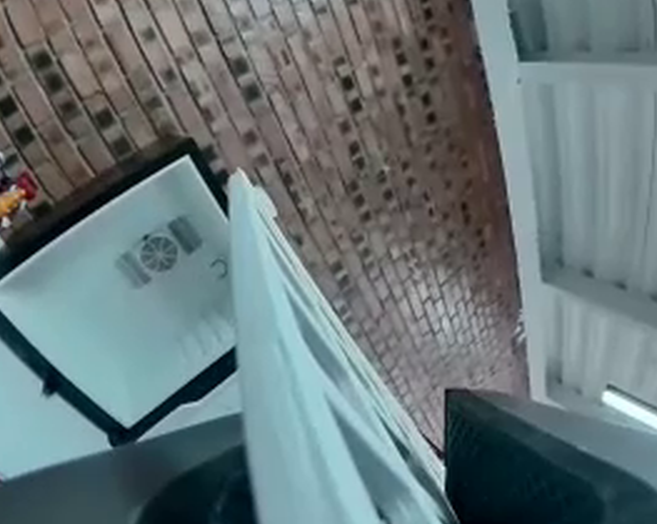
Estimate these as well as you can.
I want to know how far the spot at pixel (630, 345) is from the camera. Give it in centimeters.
216.4 centimeters

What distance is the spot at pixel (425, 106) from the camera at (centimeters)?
126.6 centimeters

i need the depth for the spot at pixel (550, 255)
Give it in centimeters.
233.9 centimeters

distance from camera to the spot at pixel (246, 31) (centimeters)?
88.2 centimeters

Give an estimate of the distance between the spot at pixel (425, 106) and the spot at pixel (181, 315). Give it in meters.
1.060 meters

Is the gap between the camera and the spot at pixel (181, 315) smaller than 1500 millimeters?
yes

